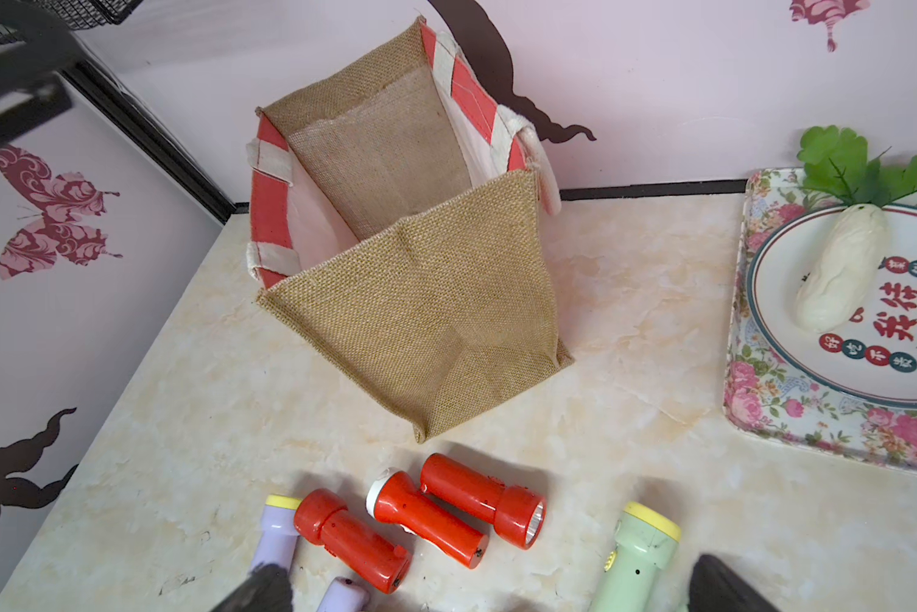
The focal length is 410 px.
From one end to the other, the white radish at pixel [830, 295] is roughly 12.0cm.
